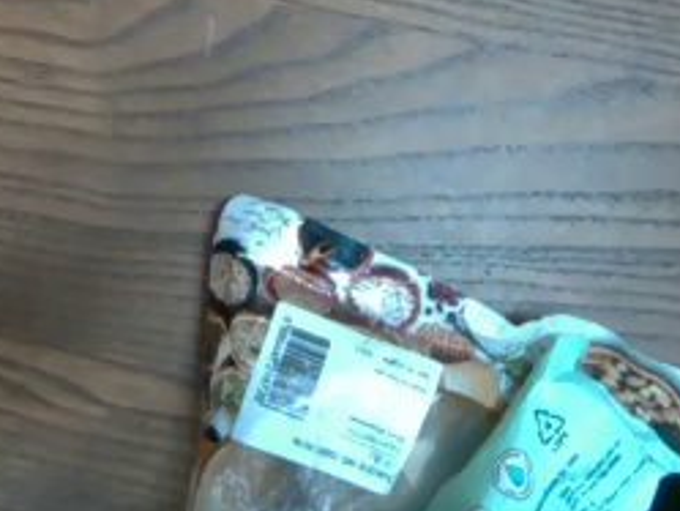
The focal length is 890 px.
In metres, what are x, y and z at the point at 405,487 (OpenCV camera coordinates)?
(0.016, 0.063, 0.250)

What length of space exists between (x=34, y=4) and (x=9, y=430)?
135mm

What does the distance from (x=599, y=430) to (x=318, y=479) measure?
76 millimetres

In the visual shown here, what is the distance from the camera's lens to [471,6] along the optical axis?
28.3 cm

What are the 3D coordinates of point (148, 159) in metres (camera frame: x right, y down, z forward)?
(-0.060, -0.030, 0.272)

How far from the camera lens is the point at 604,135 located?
0.287 meters

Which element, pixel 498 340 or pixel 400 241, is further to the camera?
pixel 400 241

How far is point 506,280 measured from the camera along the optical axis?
284mm

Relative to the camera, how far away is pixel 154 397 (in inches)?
10.71

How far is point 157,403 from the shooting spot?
272 millimetres

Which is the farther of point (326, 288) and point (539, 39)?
point (539, 39)

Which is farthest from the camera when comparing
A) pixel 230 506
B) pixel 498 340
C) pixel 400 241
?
pixel 400 241

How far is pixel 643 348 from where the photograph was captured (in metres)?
0.288

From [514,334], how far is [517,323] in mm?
25

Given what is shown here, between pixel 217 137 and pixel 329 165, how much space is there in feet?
0.118

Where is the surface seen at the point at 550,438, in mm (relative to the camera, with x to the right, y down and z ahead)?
(54, 48, 248)

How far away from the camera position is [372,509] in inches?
9.75

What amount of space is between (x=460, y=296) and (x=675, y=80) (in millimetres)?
101

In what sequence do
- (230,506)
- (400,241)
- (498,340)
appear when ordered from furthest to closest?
(400,241)
(498,340)
(230,506)

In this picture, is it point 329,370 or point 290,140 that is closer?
point 329,370

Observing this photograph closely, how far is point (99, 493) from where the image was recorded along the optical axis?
0.886 feet

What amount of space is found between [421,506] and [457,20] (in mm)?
146

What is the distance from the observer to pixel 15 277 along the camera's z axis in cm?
26.8
